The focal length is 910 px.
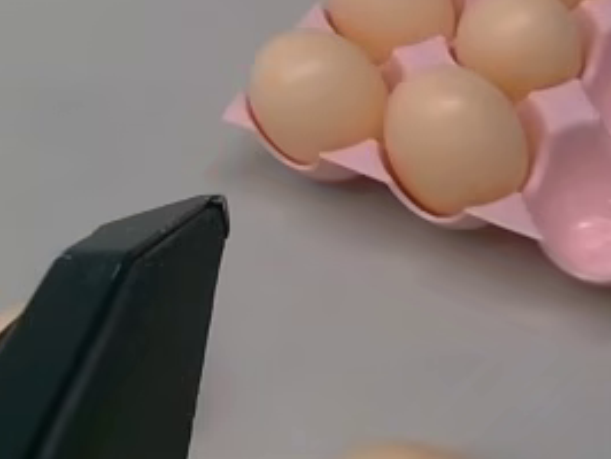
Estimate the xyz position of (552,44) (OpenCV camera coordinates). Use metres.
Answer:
(0.071, -0.053, 0.252)

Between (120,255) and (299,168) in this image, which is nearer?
(120,255)

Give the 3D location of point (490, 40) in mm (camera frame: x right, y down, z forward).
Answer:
(52, -54, 251)

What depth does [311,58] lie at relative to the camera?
0.820ft

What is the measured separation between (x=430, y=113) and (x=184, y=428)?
156 millimetres

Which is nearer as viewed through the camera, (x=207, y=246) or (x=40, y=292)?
(x=40, y=292)

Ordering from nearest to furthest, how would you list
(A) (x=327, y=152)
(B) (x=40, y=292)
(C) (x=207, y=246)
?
(B) (x=40, y=292) → (C) (x=207, y=246) → (A) (x=327, y=152)

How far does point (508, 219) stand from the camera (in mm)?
224

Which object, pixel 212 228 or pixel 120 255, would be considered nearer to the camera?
pixel 120 255

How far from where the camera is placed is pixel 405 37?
26.8 centimetres

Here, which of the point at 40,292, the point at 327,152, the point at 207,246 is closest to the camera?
the point at 40,292

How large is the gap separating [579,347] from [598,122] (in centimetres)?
6.3

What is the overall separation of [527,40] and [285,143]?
7.4cm

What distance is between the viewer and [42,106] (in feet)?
0.984

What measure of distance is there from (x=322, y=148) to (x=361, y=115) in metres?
0.014

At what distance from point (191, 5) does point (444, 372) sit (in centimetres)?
17.4

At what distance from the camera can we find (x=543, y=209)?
0.237 metres

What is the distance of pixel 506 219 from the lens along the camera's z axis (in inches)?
8.83

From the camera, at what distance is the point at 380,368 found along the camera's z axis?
0.752ft

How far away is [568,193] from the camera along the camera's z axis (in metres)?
0.243

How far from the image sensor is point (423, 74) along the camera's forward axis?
24.1 centimetres

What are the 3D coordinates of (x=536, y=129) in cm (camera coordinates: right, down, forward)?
(6.4, -2.8, 24.5)

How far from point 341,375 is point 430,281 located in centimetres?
3.7
